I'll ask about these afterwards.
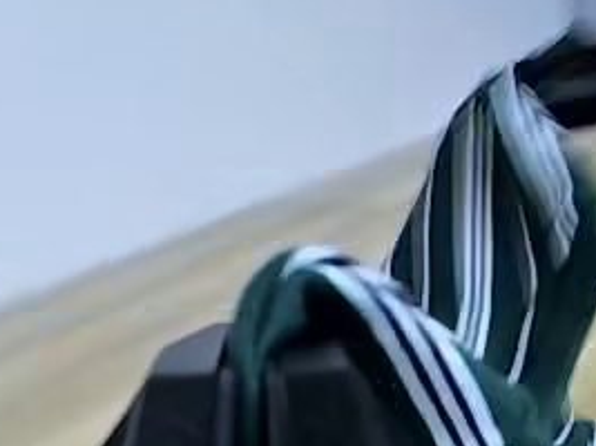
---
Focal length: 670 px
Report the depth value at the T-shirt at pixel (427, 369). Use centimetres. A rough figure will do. 8 cm
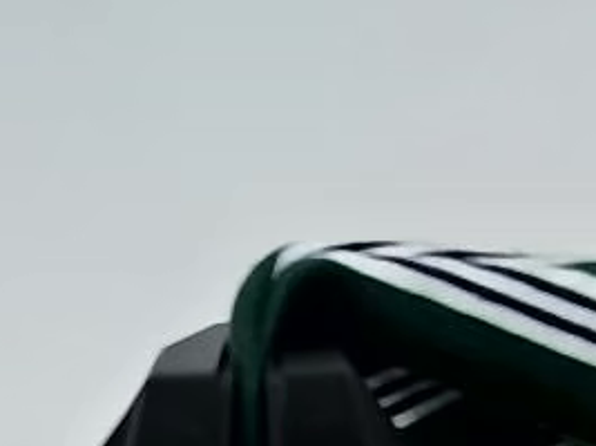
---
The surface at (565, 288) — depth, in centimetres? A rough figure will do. 10 cm
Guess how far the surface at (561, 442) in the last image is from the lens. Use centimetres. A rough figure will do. 9 cm
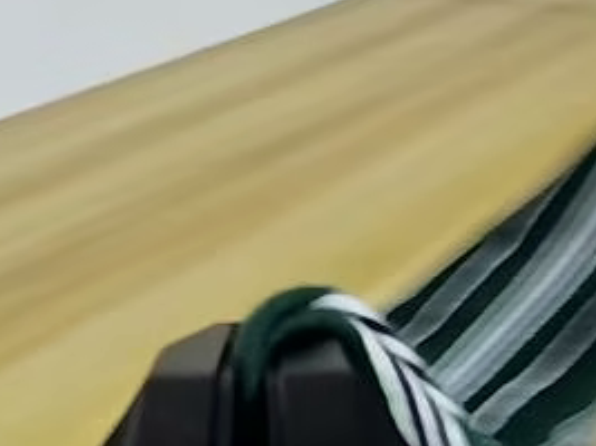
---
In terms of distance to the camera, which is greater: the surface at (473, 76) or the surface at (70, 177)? the surface at (473, 76)
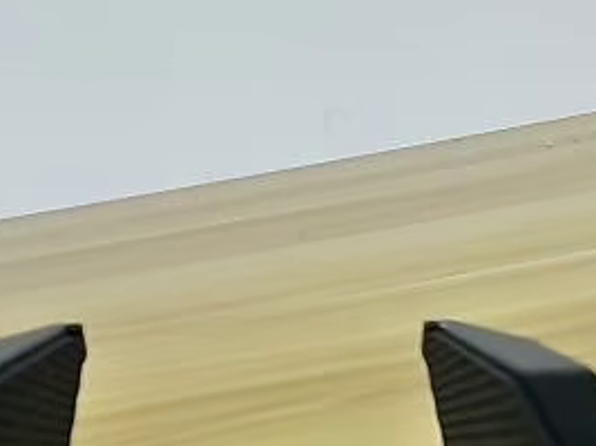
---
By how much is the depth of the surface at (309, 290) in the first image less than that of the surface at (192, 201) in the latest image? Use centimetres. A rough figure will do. 48 cm
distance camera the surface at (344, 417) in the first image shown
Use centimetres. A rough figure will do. 7 cm
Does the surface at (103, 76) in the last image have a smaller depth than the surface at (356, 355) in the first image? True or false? false
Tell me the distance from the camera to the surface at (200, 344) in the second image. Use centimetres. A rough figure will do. 8 cm
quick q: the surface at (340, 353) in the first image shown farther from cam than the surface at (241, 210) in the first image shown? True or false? false
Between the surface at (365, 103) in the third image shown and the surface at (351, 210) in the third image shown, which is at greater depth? the surface at (365, 103) in the third image shown
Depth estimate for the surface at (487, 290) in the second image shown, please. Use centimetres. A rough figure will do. 9 cm
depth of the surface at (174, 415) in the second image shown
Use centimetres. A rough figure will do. 7 cm
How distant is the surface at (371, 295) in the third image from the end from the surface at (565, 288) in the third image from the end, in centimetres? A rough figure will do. 3 cm
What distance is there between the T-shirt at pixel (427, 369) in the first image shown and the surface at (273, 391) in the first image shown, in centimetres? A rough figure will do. 2 cm
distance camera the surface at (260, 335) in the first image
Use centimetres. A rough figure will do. 8 cm
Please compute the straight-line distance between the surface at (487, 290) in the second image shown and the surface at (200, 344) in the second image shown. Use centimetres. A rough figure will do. 4 cm
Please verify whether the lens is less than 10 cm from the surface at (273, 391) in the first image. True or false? true
